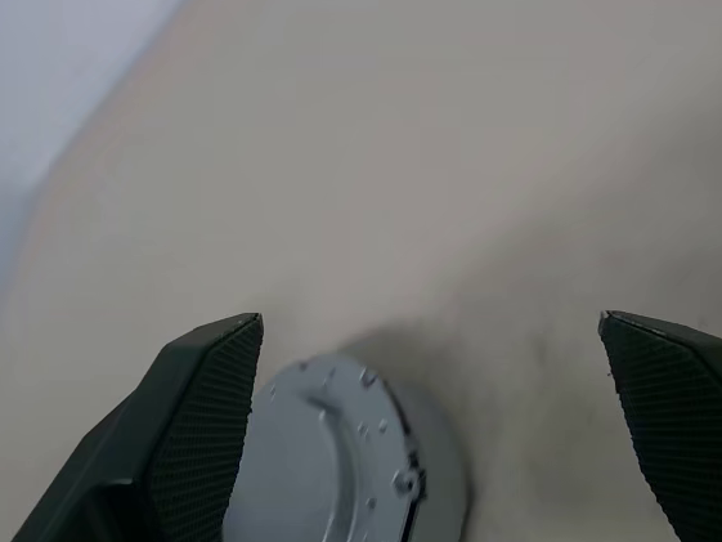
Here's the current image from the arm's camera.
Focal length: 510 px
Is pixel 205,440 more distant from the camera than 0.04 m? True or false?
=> true
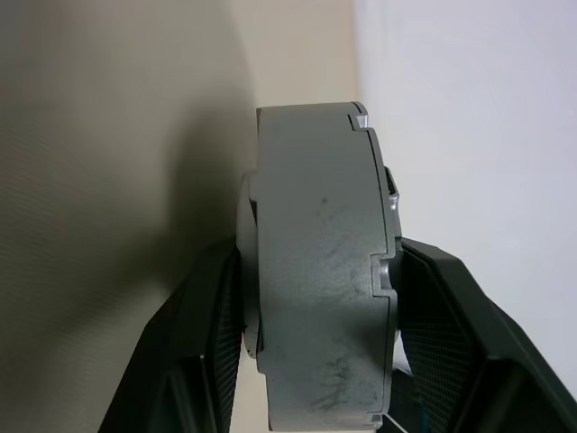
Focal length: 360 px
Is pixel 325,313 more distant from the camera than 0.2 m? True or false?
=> false
